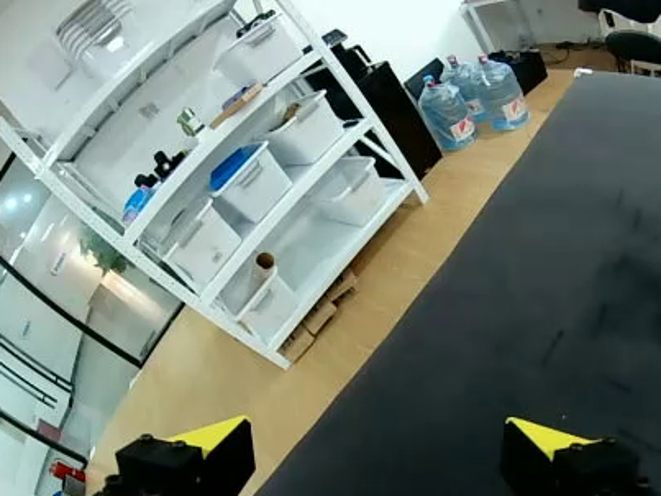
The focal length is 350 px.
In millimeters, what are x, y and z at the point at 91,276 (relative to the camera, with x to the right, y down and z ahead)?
(-2057, 157, 2430)

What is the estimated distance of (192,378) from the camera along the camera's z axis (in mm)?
2009

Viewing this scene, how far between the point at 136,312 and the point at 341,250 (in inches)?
84.74

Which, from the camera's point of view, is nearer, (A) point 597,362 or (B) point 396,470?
(A) point 597,362

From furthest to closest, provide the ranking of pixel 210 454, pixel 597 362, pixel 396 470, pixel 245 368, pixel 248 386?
1. pixel 245 368
2. pixel 248 386
3. pixel 396 470
4. pixel 597 362
5. pixel 210 454

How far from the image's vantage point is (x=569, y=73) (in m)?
1.781

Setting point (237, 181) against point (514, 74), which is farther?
point (514, 74)

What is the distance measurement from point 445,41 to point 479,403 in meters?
2.548

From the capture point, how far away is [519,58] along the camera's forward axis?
174.7 centimetres

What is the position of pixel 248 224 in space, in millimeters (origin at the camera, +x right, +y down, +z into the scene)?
(-342, -104, 1413)

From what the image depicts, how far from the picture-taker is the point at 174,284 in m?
1.238

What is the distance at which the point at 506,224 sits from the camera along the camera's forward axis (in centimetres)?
41.2

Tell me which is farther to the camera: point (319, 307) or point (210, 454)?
point (319, 307)

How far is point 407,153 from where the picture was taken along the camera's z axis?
6.078 ft

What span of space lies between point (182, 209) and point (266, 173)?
0.539 m

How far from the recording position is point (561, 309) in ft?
0.947

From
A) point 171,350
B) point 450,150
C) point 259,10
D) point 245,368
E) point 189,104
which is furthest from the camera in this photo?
point 171,350

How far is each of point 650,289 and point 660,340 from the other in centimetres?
5.8

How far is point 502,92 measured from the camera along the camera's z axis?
1.604 metres

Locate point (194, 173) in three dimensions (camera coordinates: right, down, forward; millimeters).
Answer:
(-669, -377, 1580)

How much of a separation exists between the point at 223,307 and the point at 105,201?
785 millimetres

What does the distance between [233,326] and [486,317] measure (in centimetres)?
123.9

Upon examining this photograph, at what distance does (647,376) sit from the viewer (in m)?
0.188
